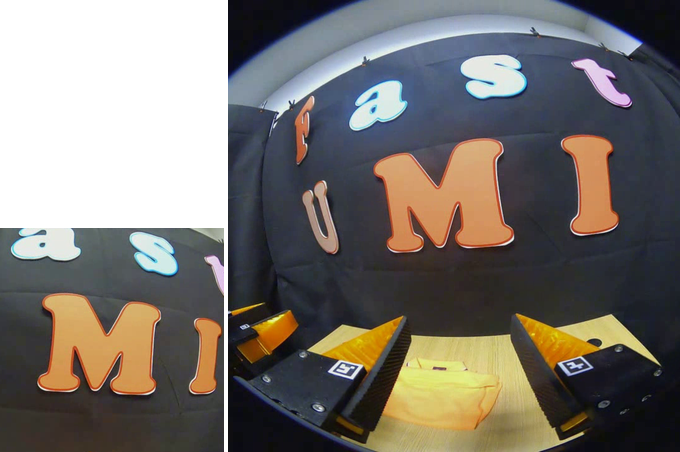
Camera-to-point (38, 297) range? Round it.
Approximately 0.54 m
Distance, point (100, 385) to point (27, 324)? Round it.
Approximately 0.29 m
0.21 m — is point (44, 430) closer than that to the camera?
No
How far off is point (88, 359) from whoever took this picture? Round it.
Approximately 0.54 m
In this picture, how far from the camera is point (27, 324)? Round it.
Approximately 0.52 m
